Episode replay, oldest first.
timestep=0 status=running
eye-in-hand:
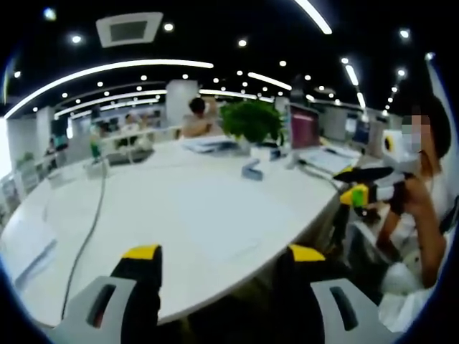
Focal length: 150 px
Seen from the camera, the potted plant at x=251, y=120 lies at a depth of 0.633 meters.
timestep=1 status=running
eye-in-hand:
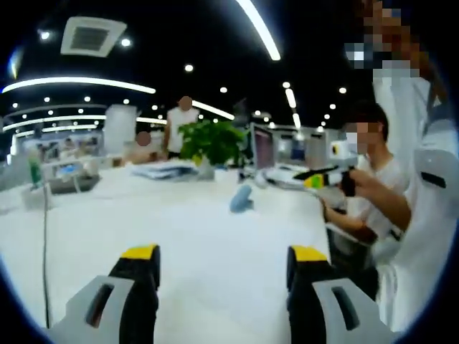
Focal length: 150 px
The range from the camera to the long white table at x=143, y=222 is 0.253 meters.
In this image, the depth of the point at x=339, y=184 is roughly 0.321 meters.
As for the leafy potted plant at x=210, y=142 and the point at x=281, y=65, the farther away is the point at x=281, y=65.
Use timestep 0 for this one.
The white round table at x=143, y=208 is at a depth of 0.307 meters.
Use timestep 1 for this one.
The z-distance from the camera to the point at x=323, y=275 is 0.060 meters.
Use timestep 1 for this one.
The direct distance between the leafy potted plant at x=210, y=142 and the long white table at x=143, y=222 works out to 0.414 meters.
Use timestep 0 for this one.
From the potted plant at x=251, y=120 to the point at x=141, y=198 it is 0.529 meters.
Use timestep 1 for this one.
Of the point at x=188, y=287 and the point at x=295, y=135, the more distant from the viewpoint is the point at x=295, y=135.
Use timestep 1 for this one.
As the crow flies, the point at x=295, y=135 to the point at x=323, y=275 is 6.470 meters.
